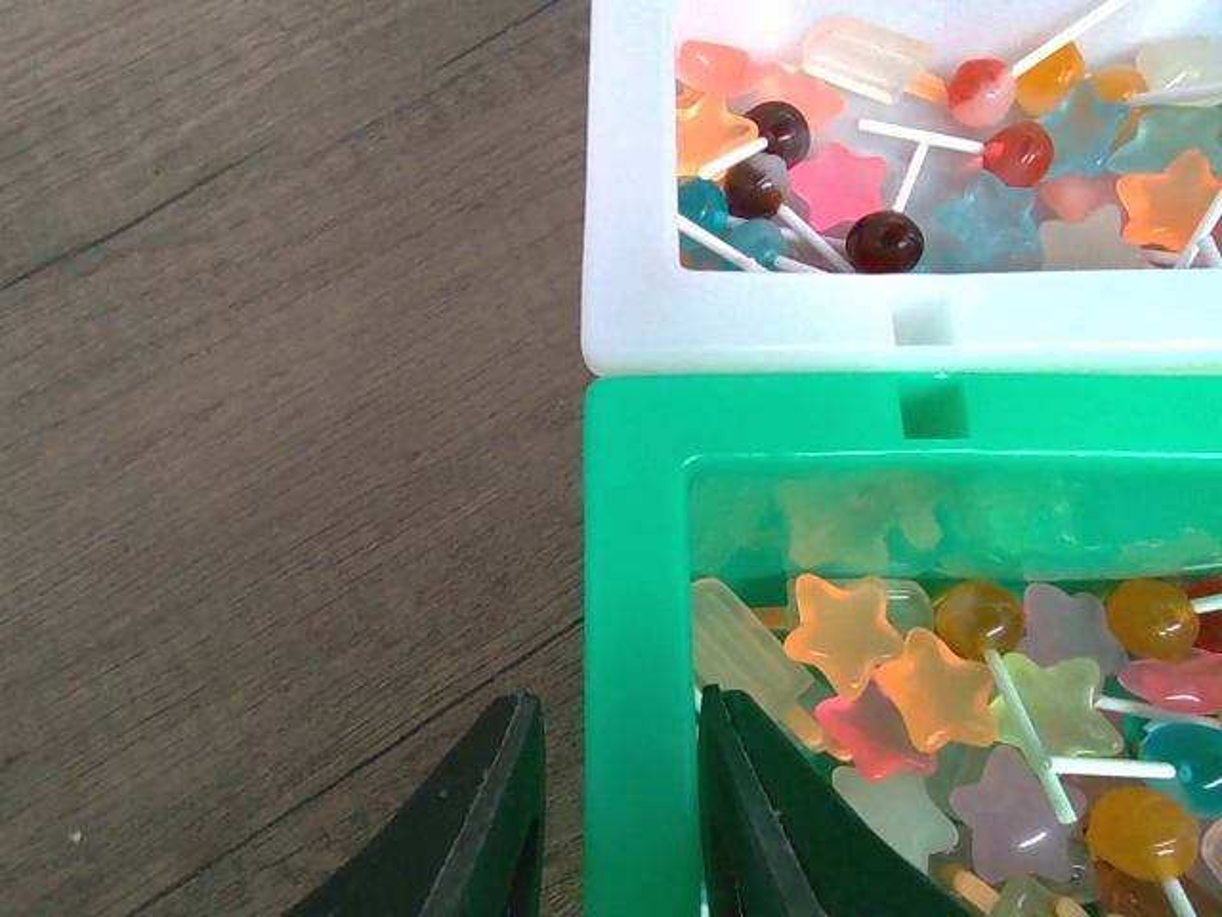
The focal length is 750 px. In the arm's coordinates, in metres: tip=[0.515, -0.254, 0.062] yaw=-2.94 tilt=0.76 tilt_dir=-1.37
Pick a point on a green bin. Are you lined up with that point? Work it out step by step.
Green bin: pixel (749, 482)
Spot straight below the gripper: (623, 737)
Offset right in the picture: about 0.016 m
Offset up in the picture: about 0.028 m
Picture right, in the arm's axes = (cos(yaw), sin(yaw)) = (cos(-2.94), sin(-2.94)) = (-0.980, -0.200)
Picture up, in the arm's axes = (-sin(yaw), cos(yaw)) = (0.200, -0.980)
Move = offset right * picture right + offset up * picture up = 0.016 * (-0.980, -0.200) + 0.028 * (0.200, -0.980) = (-0.010, -0.031) m
Target = tip + move = (0.515, -0.254) + (-0.010, -0.031) = (0.505, -0.285) m
Distance to move = sqrt((-0.010)^2 + (-0.031)^2) = 0.033 m
Lined up (within 0.02 m)? 0.033 >= 0.02, so no
